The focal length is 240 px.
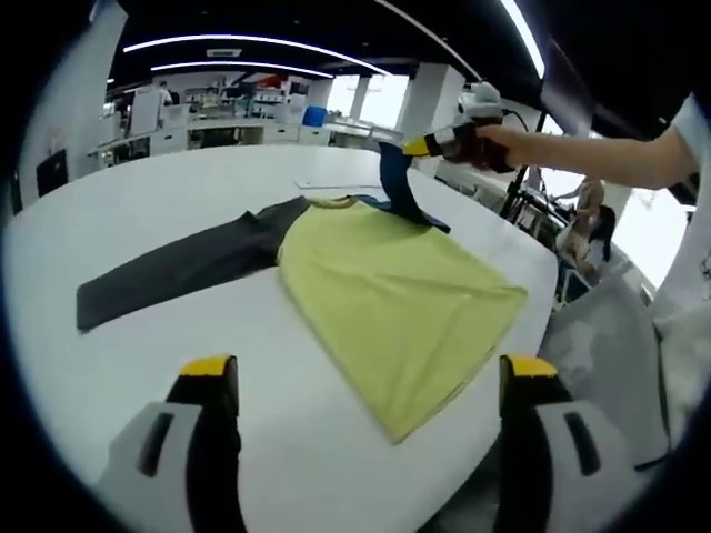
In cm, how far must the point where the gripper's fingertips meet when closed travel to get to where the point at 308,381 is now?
9.1

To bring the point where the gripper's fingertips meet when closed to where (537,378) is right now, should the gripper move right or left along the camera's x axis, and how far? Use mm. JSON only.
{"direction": "right", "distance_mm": 69}

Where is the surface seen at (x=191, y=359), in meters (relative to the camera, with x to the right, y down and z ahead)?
(-0.158, 0.089, 0.154)

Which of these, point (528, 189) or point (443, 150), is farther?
point (528, 189)

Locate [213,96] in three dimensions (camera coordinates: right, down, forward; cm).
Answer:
(-377.0, -405.5, 377.9)

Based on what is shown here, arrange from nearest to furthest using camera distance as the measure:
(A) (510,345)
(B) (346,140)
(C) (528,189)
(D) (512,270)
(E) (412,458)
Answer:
(E) (412,458) < (A) (510,345) < (D) (512,270) < (C) (528,189) < (B) (346,140)

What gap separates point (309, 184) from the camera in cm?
56.7

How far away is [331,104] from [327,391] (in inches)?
304.95

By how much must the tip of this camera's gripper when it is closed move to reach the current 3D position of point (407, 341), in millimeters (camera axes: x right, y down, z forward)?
(46, 37, 114)

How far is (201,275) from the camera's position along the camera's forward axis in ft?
0.756

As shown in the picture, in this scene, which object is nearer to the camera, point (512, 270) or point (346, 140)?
point (512, 270)

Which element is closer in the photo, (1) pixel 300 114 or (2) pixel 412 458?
(2) pixel 412 458

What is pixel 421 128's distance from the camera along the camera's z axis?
410.7cm

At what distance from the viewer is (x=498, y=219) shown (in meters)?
0.812

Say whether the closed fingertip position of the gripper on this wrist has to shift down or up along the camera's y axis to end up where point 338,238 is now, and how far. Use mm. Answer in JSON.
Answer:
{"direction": "up", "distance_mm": 86}

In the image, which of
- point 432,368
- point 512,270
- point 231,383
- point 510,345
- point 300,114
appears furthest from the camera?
point 300,114

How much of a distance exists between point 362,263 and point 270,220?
17.3 cm

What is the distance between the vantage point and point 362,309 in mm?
262

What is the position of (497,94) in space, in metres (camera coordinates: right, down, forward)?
(0.215, -0.272, 0.269)

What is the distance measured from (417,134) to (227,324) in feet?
16.214

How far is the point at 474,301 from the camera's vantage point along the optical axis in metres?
0.324

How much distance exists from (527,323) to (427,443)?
0.915ft

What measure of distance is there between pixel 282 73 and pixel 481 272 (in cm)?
770.3

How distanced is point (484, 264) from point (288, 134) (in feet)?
7.991

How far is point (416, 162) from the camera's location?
13.571ft

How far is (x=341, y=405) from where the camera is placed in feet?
0.549

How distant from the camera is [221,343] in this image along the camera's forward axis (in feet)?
0.588
